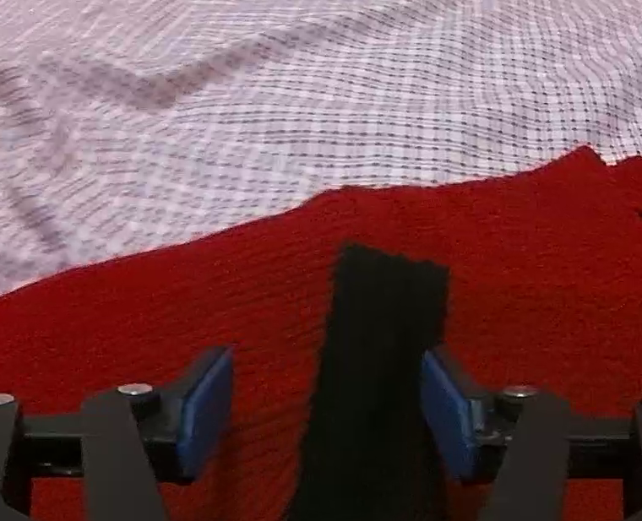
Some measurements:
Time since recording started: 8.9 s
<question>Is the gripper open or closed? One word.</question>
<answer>Open</answer>
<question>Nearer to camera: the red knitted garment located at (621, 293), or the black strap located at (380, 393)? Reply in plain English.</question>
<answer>It looks like the black strap is nearer.</answer>
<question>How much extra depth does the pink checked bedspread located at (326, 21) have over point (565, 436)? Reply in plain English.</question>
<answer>Depth difference is 27.2 centimeters.</answer>
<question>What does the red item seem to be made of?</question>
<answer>Knitted fabric</answer>
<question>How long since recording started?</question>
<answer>It has been 8.9 seconds since recording started.</answer>
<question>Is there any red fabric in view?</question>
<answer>Yes, there is red fabric in view.</answer>
